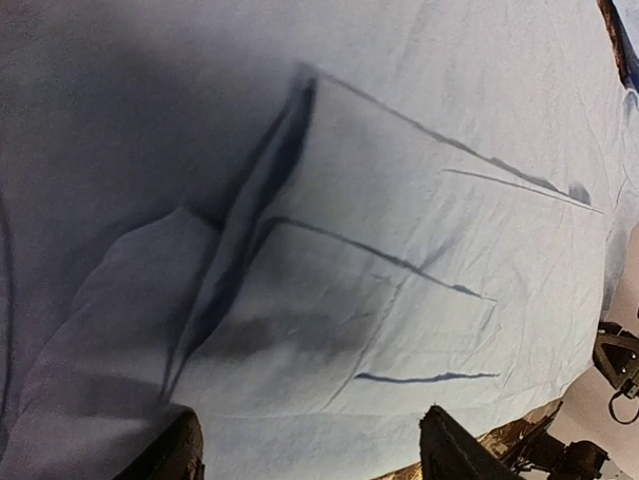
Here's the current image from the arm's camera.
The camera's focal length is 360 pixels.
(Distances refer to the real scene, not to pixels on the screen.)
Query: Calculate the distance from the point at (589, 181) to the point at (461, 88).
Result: Straight line: 20.6 cm.
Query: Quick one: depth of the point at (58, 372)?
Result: That's 6.9 cm.
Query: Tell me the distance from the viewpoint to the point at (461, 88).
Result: I'd say 12.0 cm.
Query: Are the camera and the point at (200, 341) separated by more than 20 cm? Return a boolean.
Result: false
